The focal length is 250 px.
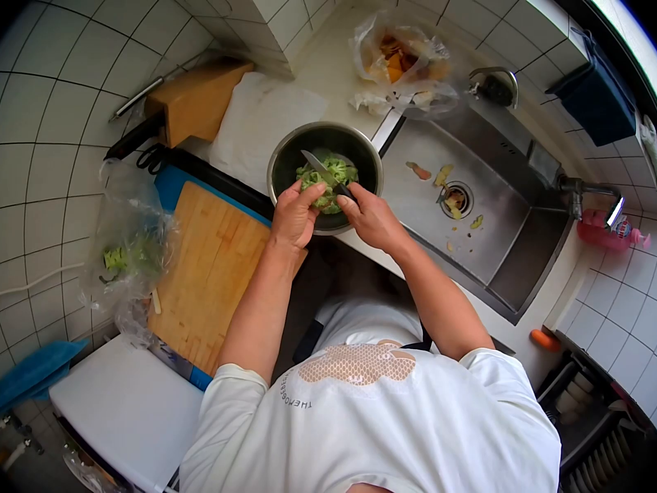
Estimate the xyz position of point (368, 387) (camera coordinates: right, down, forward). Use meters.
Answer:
(0.045, 0.153, 0.242)

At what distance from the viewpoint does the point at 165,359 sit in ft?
1.935

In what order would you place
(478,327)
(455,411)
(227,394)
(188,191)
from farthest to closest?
(188,191) → (478,327) → (227,394) → (455,411)

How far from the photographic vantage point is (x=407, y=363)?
10.34 inches

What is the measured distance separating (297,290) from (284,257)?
0.850m

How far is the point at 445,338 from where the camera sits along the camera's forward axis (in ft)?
1.039

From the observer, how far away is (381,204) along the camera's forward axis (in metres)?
0.347

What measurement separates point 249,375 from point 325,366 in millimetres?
110

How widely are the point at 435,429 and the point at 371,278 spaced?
0.910 meters

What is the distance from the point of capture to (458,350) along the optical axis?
0.305 meters

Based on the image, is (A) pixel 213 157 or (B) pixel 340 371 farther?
(A) pixel 213 157

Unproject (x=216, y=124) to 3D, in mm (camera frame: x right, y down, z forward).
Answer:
(-243, -270, 470)

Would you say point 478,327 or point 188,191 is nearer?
point 478,327

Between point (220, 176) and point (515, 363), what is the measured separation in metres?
0.643

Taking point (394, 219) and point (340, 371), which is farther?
point (394, 219)

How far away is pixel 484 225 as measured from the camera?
2.183 feet

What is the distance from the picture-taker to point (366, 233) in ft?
1.102

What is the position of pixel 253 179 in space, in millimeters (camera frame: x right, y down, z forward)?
(-162, -146, 517)

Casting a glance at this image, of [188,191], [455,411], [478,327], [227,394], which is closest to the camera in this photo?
[455,411]

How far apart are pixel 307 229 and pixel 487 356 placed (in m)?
0.319

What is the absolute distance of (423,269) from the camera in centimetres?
31.8

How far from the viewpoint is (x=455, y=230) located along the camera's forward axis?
668mm

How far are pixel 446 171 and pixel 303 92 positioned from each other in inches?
17.26
